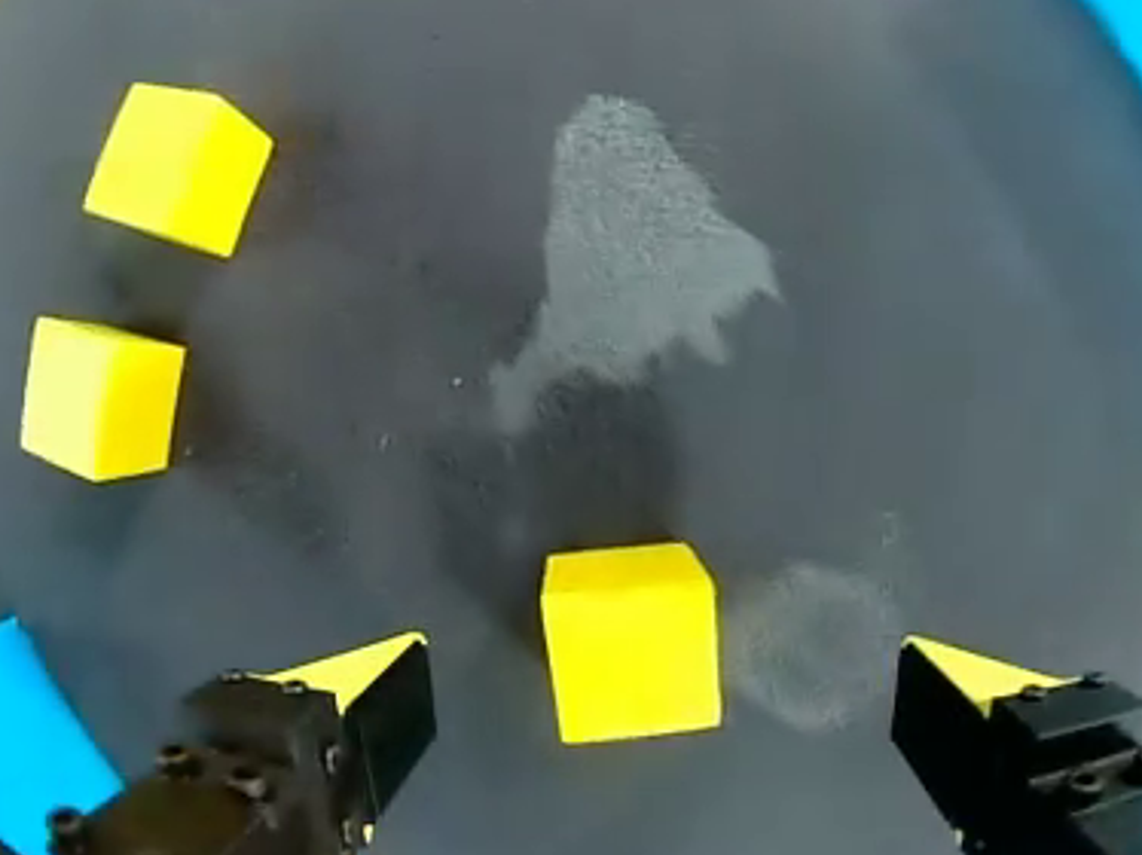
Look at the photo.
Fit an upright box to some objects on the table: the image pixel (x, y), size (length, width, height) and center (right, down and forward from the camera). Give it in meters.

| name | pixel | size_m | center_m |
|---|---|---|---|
| yellow cube | [630, 633] | [0.032, 0.030, 0.031] | [0.011, 0.040, 0.122] |

